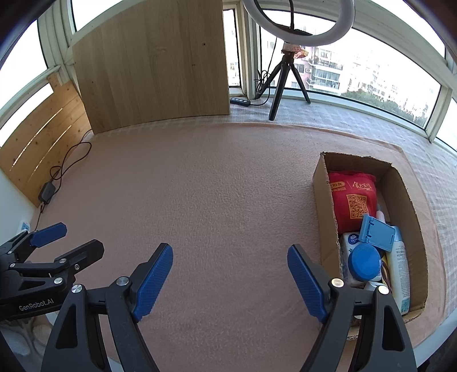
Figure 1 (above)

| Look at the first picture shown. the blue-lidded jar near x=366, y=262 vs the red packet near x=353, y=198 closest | the blue-lidded jar |
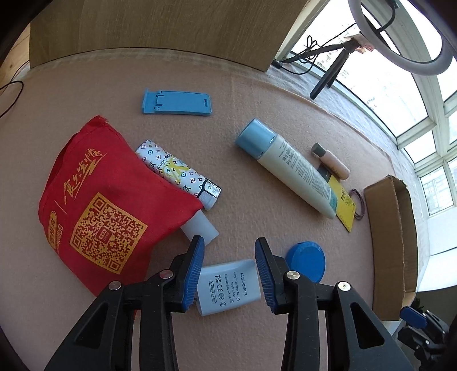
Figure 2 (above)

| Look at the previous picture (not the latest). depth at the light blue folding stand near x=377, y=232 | 7 inches |
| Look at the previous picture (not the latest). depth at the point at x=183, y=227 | 10 inches |
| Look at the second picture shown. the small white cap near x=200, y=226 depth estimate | 5 inches |
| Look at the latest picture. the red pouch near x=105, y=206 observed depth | 3 inches |
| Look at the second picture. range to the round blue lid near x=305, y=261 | 6 inches |
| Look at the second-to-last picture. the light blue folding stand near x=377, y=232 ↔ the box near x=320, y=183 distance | 4 inches |
